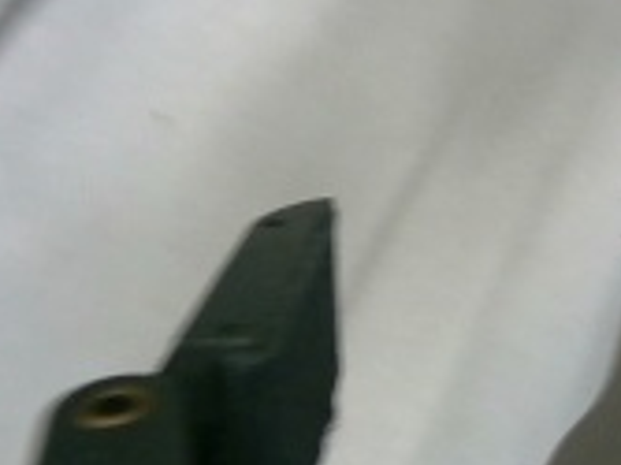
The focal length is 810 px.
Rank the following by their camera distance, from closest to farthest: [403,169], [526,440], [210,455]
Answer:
[210,455], [526,440], [403,169]

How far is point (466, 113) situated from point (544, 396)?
0.082 metres

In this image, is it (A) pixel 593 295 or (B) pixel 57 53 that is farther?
(B) pixel 57 53

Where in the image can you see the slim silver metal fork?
(593, 459)

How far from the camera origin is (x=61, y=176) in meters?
0.222

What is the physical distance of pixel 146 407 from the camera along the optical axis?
0.066 metres

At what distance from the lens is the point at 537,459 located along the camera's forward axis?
0.200m

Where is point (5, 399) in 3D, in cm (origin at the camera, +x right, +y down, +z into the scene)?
(-7.0, 3.9, 20.5)

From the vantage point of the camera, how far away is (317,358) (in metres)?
0.085

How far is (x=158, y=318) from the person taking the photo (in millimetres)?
211

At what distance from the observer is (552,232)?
21.8 centimetres

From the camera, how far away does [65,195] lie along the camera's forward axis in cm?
22.1

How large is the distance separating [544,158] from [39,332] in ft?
0.459

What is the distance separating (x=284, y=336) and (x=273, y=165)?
0.154 m

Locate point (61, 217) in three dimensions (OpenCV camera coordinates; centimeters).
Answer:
(-6.2, -0.4, 21.9)

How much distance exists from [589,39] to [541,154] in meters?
0.043

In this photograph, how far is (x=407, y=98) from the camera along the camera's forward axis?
230 mm

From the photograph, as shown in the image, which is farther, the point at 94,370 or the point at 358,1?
the point at 358,1
